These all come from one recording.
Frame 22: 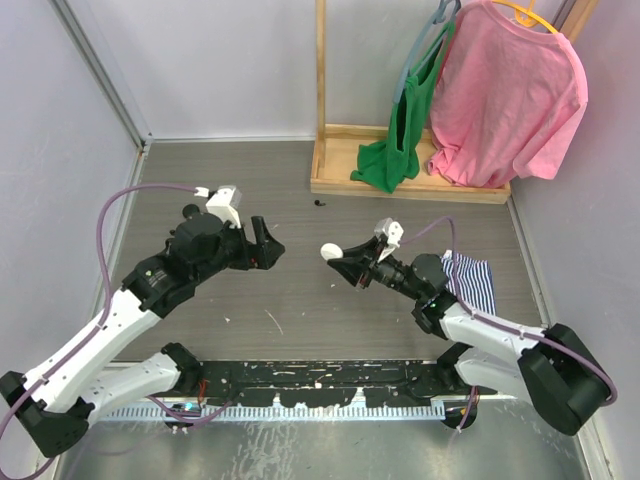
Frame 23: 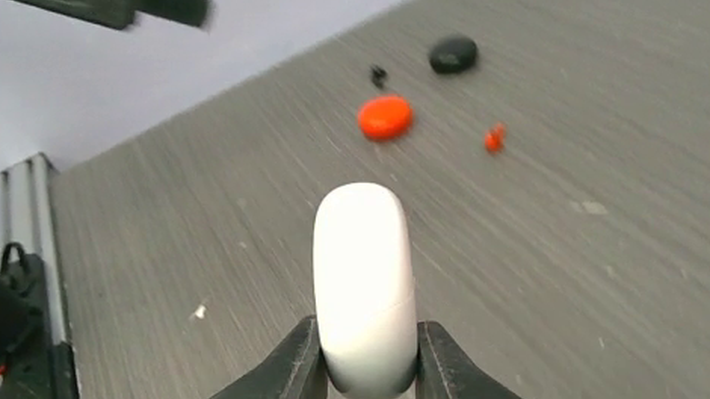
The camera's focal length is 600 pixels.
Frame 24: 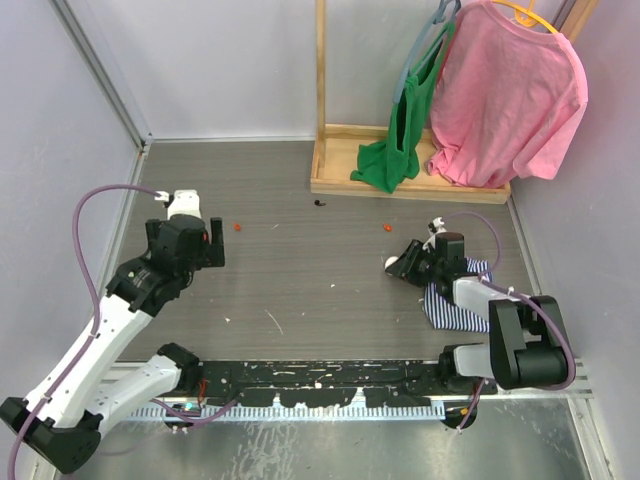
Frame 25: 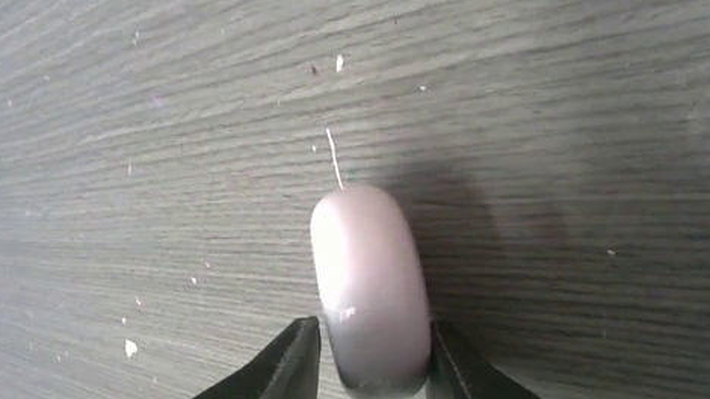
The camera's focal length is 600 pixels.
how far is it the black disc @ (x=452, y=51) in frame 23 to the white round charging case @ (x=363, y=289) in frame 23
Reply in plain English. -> About 507 mm.
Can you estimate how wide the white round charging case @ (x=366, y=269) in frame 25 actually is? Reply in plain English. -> Roughly 21 mm.
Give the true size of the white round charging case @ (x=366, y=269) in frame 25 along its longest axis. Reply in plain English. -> Roughly 45 mm.
